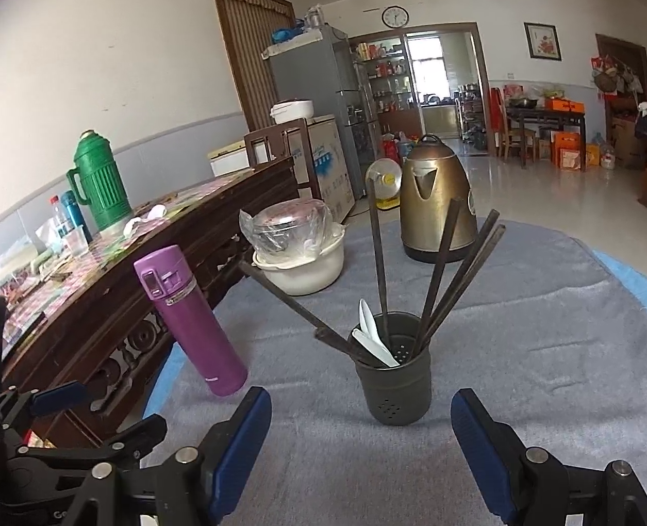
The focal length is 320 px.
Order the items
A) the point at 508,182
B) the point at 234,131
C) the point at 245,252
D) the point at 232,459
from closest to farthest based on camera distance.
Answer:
1. the point at 232,459
2. the point at 245,252
3. the point at 234,131
4. the point at 508,182

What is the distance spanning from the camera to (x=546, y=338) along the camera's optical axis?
0.335 m

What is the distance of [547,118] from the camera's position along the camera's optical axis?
2.891 m

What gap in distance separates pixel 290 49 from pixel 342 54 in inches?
21.33

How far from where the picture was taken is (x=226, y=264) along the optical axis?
732mm

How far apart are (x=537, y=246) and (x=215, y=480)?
661 mm

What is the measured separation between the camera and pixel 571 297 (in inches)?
14.97

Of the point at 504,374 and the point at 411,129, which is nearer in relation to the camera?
the point at 504,374

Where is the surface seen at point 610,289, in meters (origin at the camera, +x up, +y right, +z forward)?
(-0.024, 0.464, 0.358)

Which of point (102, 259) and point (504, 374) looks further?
point (102, 259)

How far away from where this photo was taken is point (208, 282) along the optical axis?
67.4cm

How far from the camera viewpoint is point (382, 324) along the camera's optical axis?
32.0cm

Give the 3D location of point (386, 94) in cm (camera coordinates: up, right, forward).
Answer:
(248.3, 84.0, 409.1)

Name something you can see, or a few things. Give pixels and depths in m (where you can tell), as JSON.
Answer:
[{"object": "brass kettle", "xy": [436, 206], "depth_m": 0.525}, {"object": "dark grey utensil holder", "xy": [396, 387], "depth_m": 0.269}, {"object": "bagged lid", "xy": [299, 252], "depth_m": 0.538}, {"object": "white spoon", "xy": [371, 334]}, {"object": "purple flask", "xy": [193, 318], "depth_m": 0.363}]

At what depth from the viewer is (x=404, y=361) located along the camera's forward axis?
30.8 cm

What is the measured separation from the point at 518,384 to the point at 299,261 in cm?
38.0

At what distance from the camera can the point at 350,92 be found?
2.840m

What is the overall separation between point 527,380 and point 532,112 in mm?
3952
